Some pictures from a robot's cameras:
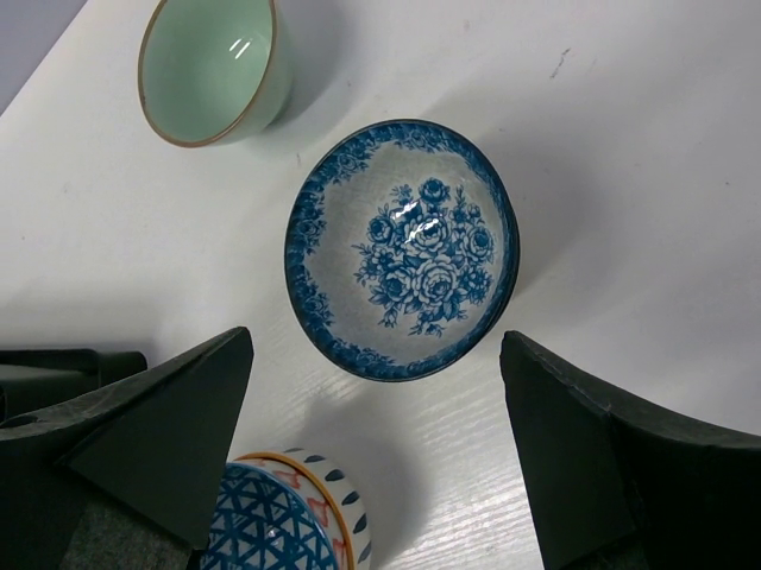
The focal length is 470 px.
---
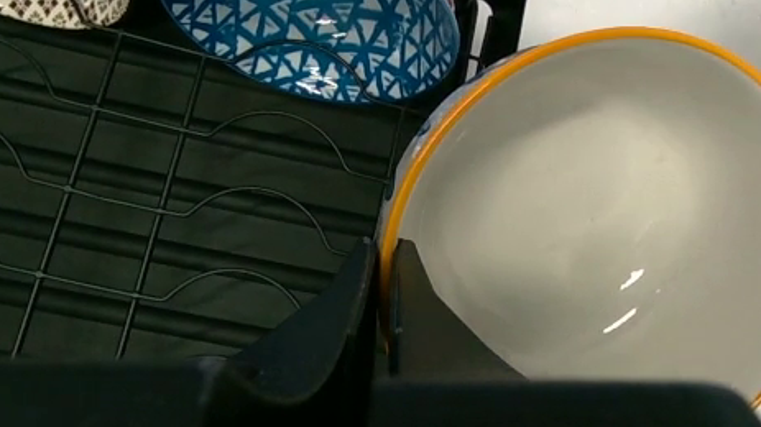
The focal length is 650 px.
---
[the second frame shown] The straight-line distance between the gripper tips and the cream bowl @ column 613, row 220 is 7.8 centimeters.
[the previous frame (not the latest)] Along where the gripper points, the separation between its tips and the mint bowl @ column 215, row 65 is 25.3 centimeters.
